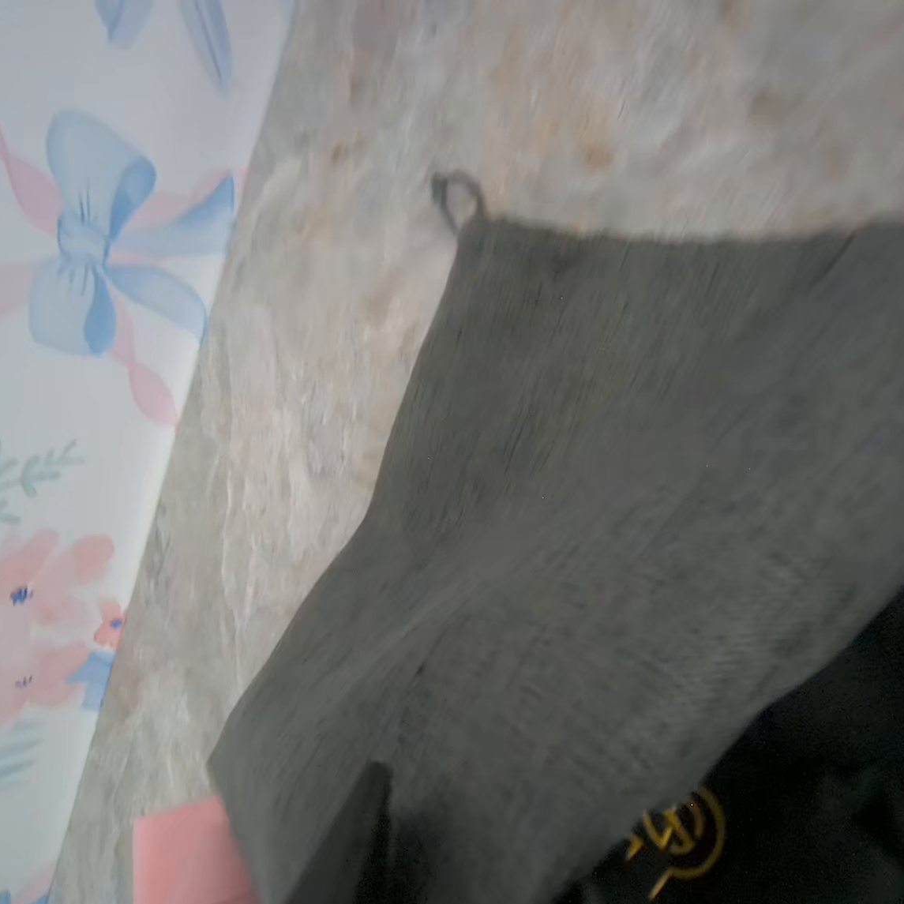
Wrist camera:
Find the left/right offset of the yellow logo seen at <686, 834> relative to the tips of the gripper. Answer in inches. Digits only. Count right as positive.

2.6

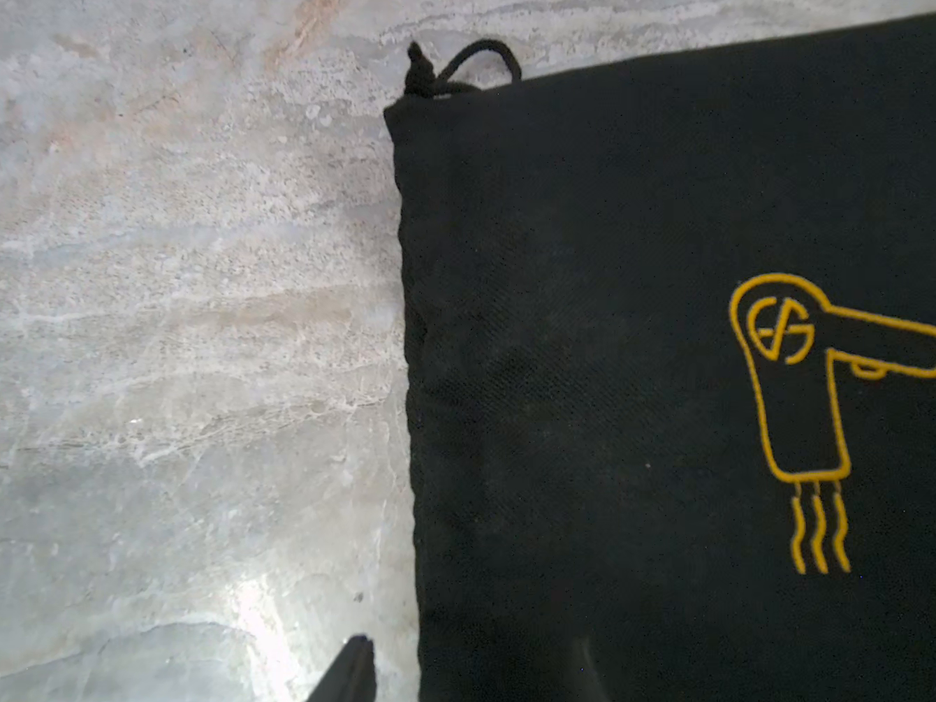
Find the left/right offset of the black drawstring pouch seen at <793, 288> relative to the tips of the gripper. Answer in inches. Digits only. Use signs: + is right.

3.2

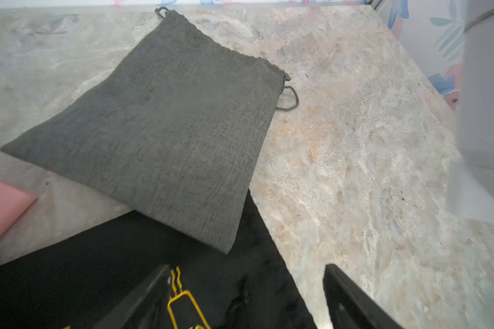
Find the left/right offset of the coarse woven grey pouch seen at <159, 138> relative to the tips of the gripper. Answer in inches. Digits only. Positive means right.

-3.6

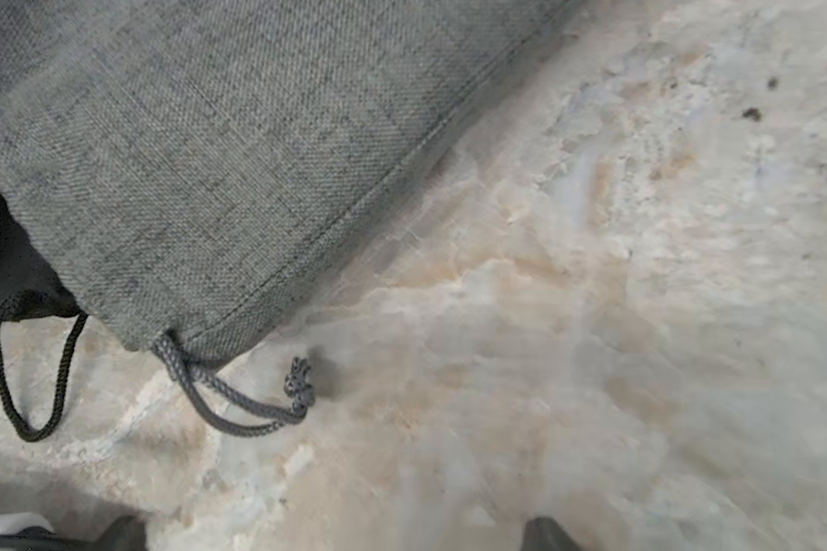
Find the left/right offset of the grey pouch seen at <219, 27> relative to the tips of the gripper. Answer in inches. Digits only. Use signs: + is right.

-1.5

